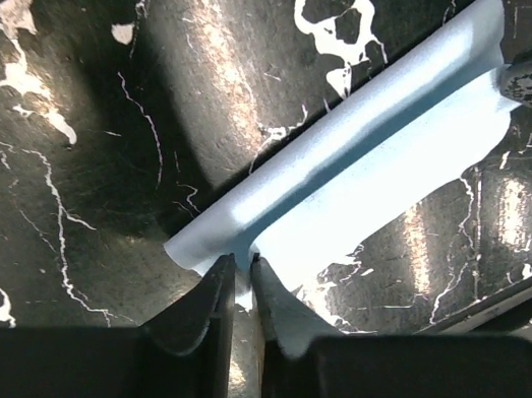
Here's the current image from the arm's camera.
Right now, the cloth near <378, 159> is 2.5 in from the gripper tips.
